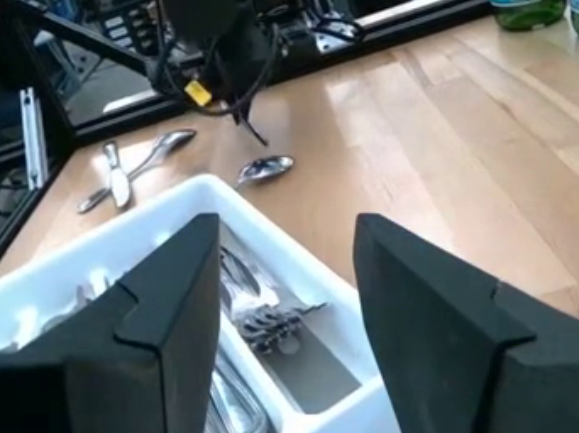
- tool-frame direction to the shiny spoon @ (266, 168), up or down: Down.
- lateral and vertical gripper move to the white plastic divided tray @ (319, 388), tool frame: Right by 3.1cm; down by 16.3cm.
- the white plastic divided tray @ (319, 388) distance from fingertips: 21.2cm.
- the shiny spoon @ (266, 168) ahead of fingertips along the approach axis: 40.3cm.
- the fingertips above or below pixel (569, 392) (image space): Above.
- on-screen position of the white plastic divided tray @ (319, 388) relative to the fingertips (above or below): Below.
